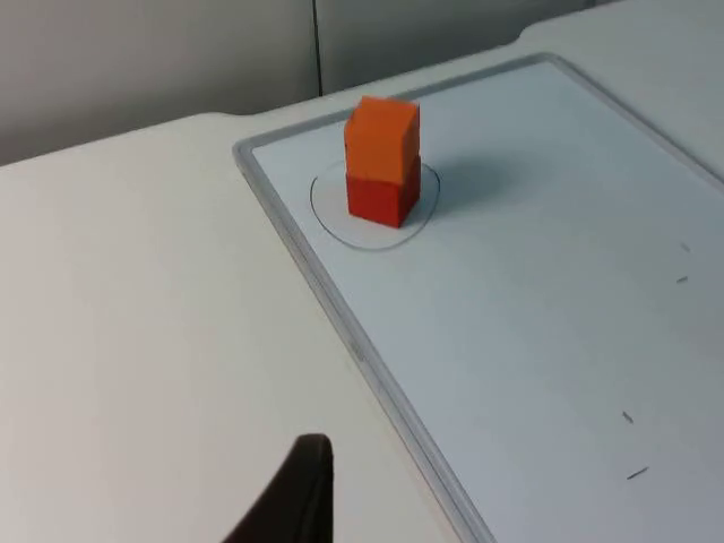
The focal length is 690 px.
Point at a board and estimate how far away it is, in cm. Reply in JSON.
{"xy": [532, 330], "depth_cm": 52.5}
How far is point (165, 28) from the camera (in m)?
0.717
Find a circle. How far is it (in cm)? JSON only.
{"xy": [360, 234], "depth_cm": 60.4}
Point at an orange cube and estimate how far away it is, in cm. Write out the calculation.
Pixel: (382, 127)
Edge pixels: (375, 180), (388, 99)
Size in the image = sqrt((388 - 375)^2 + (180 - 99)^2) = 82 px
Physical size: about 6.6 cm
Depth = focal length * physical size / size in the image = 690 * 6.6 / 82 = 55.5 cm
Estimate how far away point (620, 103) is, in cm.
73.3
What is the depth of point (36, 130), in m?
0.739
